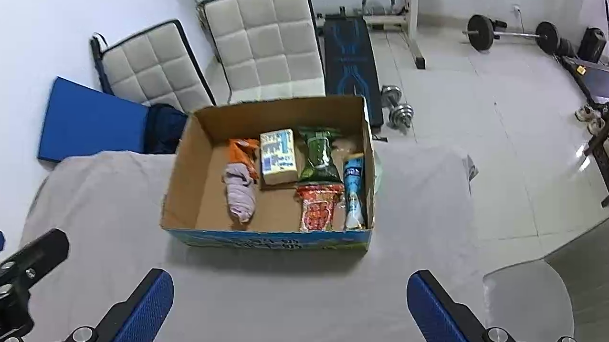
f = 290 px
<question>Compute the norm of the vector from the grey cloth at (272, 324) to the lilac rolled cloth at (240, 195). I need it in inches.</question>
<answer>10.3 inches</answer>
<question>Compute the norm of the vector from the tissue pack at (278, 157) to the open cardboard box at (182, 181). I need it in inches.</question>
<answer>8.2 inches</answer>
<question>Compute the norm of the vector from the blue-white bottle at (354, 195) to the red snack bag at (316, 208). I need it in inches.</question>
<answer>3.1 inches</answer>
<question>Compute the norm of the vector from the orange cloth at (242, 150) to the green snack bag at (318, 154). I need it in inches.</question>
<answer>6.8 inches</answer>
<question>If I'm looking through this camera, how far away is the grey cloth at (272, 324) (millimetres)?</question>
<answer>480 millimetres</answer>
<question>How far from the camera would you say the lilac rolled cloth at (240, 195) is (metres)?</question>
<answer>0.584 metres</answer>
